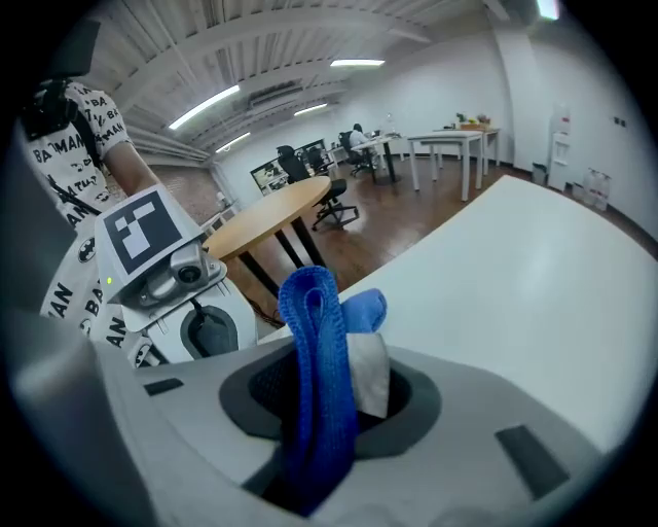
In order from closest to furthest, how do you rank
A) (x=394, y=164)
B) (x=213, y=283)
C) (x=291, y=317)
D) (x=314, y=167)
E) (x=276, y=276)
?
(x=291, y=317), (x=213, y=283), (x=276, y=276), (x=394, y=164), (x=314, y=167)

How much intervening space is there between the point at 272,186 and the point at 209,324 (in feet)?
17.440

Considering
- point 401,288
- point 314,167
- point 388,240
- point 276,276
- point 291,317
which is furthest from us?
point 314,167

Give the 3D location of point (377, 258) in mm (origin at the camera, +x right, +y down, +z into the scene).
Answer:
(427, -22, 1371)

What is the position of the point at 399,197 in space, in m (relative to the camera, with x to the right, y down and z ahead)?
(1.019, -0.953, 2.096)

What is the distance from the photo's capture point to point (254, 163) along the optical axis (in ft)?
15.182

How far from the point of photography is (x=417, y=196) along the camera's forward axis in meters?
1.957

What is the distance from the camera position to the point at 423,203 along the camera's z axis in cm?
178.2

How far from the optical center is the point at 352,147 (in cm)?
319.6

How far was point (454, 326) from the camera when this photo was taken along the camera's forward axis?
0.384 feet

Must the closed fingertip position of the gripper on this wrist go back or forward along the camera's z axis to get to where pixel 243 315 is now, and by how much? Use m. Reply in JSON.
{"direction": "forward", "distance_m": 0.020}

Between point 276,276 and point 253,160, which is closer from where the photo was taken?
point 276,276

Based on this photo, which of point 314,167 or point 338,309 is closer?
point 338,309

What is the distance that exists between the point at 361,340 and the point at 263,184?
5.870m

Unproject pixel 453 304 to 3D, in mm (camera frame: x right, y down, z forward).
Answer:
(127, 44, 132)

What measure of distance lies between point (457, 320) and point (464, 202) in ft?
7.319

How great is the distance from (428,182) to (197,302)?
3.010 m

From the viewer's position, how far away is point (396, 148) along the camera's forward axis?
3.736m

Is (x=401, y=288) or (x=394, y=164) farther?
(x=394, y=164)

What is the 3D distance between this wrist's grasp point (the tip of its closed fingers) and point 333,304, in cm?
3.0

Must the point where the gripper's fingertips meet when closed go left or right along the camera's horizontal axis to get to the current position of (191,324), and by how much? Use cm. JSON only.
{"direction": "left", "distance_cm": 11.2}

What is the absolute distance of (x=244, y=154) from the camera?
438.6 centimetres

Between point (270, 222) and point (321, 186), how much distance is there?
0.284 metres

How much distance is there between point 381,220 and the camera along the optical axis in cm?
179.7

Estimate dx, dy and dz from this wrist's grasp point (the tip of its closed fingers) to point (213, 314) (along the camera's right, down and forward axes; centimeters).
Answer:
(-9.7, -0.6, 0.8)

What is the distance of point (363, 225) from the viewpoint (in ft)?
6.076

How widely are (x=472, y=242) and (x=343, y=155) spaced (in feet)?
19.531
